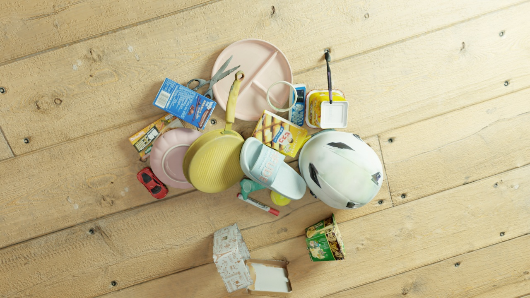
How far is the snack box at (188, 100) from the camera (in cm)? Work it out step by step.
Edges: (159, 90), (210, 116)
True span across the view ~ 15.9 cm
Span in the image = sqrt((210 - 159)**2 + (116 - 90)**2) = 57 px
Focal length ~ 380 px
Distance = focal length * true span / span in the image = 380 * 15.9 / 57 = 106.0 cm
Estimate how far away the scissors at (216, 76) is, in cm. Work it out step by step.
Edges: (186, 86), (239, 65)
True span across the view ~ 15.8 cm
Span in the image = sqrt((239 - 186)**2 + (86 - 65)**2) = 57 px
Distance = focal length * true span / span in the image = 380 * 15.8 / 57 = 105.3 cm
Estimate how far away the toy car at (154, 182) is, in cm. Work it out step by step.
Edges: (140, 170), (164, 197)
True span across the view ~ 10.7 cm
Span in the image = sqrt((164 - 140)**2 + (197 - 170)**2) = 36 px
Distance = focal length * true span / span in the image = 380 * 10.7 / 36 = 112.9 cm
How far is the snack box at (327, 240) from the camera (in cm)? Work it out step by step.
Edges: (331, 214), (344, 259)
True span across the view ~ 14.4 cm
Span in the image = sqrt((344 - 331)**2 + (259 - 214)**2) = 47 px
Distance = focal length * true span / span in the image = 380 * 14.4 / 47 = 116.4 cm
